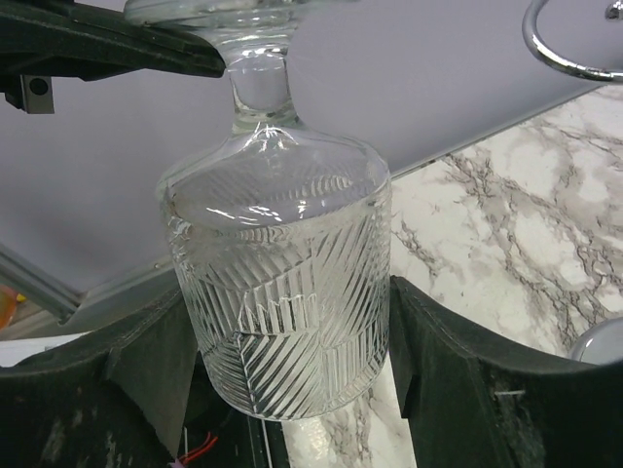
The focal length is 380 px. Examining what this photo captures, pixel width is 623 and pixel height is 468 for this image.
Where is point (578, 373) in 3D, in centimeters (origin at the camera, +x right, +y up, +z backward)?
(3.0, -1.6, -4.3)

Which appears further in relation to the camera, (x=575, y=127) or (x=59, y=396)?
(x=575, y=127)

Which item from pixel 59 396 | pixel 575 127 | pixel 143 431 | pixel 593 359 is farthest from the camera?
pixel 575 127

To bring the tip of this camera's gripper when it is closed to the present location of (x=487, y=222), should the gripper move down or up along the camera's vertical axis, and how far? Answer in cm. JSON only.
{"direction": "up", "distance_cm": 3.7}

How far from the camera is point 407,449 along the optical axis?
351 millimetres

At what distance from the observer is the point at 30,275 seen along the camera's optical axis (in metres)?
0.573

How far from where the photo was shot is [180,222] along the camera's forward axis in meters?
0.102

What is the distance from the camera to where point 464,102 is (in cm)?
59.0

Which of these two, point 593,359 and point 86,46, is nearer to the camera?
point 86,46

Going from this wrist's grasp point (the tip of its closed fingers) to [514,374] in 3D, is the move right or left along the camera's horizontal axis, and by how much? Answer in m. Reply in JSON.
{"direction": "right", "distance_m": 0.036}

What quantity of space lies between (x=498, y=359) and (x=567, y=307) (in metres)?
0.389

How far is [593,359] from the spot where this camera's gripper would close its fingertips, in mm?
324

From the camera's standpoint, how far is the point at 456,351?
0.081m

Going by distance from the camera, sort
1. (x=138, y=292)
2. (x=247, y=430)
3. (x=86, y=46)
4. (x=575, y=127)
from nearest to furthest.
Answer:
1. (x=86, y=46)
2. (x=247, y=430)
3. (x=575, y=127)
4. (x=138, y=292)

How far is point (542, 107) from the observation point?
0.603m

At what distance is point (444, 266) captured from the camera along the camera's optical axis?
1.513ft

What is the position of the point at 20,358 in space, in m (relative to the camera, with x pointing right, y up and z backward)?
(-0.221, -0.091, -0.283)

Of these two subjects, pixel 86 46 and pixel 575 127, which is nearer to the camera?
pixel 86 46

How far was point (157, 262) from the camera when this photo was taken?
63.4 cm

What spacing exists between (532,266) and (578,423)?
43.1cm

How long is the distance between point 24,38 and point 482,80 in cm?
59.8

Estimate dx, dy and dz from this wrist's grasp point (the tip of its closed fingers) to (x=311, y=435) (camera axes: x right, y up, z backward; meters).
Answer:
(0.003, -0.183, -0.238)

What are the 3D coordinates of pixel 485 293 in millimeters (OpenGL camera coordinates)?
(190, -64, -423)

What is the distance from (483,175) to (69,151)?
554 millimetres

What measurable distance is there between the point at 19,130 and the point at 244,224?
19.81 inches

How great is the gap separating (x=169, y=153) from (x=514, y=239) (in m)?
0.460

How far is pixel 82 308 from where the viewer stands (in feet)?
2.038
